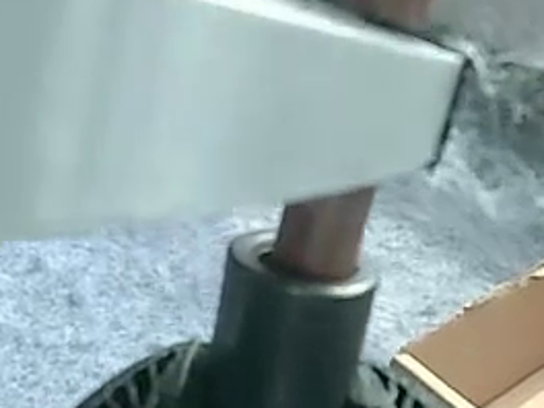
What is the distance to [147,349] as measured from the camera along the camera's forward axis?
0.320m

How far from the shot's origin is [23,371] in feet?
1.008

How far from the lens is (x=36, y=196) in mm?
62

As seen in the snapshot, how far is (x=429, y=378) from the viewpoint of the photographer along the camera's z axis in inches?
9.48

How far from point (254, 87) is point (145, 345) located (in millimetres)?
258

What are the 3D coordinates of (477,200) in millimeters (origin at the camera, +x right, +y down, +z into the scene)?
(94, -1, 422)

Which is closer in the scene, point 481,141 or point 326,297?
point 326,297

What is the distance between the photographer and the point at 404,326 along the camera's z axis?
1.120 feet

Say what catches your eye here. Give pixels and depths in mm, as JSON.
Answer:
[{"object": "dark sleeve", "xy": [285, 378], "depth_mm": 106}]

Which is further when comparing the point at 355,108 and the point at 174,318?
the point at 174,318

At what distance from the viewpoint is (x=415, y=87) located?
94 mm

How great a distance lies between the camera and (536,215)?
41.6 cm

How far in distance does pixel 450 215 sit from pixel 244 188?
34.3cm

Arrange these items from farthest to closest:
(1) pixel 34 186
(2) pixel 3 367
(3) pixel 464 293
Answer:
(3) pixel 464 293, (2) pixel 3 367, (1) pixel 34 186

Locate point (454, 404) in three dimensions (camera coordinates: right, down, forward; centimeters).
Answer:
(4.6, 5.0, 23.2)

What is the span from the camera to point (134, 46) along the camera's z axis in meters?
0.064
